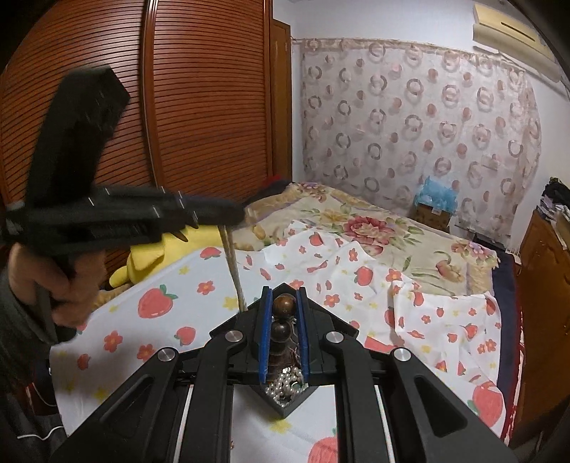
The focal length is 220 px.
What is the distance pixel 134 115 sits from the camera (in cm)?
61.4

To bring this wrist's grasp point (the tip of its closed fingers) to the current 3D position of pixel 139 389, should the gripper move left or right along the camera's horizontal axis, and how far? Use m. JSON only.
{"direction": "left", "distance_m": 0.048}

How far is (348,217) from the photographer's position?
118.6 cm

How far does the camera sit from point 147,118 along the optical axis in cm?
63.4

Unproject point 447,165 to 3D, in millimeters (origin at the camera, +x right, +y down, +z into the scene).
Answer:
(1352, -619, 1371)

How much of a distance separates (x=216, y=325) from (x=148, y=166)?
787 millimetres

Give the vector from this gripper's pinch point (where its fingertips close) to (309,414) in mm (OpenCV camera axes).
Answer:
(29, 166, 66)

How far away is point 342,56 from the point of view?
4.653ft

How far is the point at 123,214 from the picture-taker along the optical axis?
0.076m

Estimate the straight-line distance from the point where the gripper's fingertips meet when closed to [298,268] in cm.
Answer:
64.7

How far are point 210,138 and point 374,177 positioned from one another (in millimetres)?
1513

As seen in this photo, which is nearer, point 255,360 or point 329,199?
point 255,360

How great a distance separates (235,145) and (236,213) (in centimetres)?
103.2

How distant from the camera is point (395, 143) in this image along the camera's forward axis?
157.9 centimetres

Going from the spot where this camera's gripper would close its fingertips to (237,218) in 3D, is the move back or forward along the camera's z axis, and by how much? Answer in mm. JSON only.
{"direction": "forward", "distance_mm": 29}

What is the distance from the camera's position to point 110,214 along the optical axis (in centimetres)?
7.3

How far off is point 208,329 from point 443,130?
197.4 cm

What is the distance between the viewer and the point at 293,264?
80.5 cm

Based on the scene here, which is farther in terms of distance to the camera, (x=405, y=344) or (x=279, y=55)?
(x=279, y=55)

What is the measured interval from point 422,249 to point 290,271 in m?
0.669

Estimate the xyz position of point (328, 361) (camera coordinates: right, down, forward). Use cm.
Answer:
(1.6, 4.4, 6.9)

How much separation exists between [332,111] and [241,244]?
165.0 cm

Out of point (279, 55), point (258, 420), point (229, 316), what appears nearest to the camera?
point (258, 420)

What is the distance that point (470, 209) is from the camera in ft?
4.440

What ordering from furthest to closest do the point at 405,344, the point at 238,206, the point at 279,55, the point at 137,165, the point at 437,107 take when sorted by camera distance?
1. the point at 279,55
2. the point at 437,107
3. the point at 137,165
4. the point at 405,344
5. the point at 238,206

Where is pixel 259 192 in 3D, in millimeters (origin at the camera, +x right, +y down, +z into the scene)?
(-140, -274, 1241)

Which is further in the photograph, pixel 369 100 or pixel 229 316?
pixel 369 100
